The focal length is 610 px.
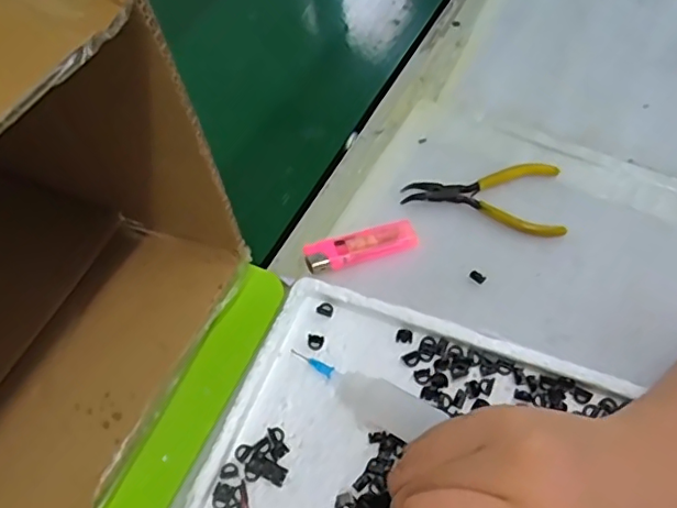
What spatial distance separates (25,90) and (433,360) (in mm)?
261

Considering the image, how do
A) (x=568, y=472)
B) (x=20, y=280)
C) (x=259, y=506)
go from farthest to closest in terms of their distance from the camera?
(x=20, y=280)
(x=259, y=506)
(x=568, y=472)

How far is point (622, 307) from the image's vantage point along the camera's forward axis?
0.40 metres

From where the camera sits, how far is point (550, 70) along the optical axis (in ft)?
1.69

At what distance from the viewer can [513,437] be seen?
0.20 metres

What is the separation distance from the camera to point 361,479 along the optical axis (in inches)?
13.32

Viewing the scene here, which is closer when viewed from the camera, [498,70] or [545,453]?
[545,453]

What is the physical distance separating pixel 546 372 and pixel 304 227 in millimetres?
196

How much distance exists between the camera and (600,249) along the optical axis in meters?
0.42

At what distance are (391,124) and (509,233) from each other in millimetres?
136

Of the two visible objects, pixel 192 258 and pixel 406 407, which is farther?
pixel 192 258

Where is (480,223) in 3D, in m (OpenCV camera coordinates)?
(0.102, -0.022, 0.441)

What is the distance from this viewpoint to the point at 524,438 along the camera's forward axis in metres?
0.20

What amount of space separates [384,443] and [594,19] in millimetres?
427

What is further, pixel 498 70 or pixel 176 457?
pixel 498 70

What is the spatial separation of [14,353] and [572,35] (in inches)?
19.83

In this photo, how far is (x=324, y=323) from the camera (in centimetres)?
39.3

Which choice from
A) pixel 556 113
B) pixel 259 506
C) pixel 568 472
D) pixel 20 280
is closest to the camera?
pixel 568 472

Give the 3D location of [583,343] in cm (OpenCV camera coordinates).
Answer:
(15.6, 5.7, 39.2)

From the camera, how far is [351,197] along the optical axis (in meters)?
0.47

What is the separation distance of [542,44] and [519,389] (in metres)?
0.32

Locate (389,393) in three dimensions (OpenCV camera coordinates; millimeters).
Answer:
(29, 79, 349)

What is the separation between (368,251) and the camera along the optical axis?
1.401ft
